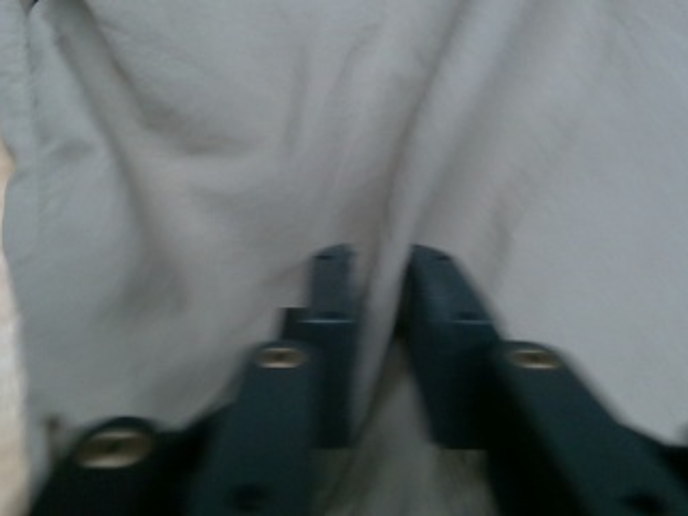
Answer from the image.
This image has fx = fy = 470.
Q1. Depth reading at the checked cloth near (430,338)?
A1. I don't see a checked cloth.

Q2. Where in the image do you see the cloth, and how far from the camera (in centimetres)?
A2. (201,194), 11.5 centimetres

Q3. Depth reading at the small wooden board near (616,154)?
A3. No small wooden board in view, so I can't say.

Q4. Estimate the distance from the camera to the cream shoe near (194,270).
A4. I don't see a cream shoe.

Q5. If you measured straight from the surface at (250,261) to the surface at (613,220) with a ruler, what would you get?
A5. Approximately 10.6 centimetres.

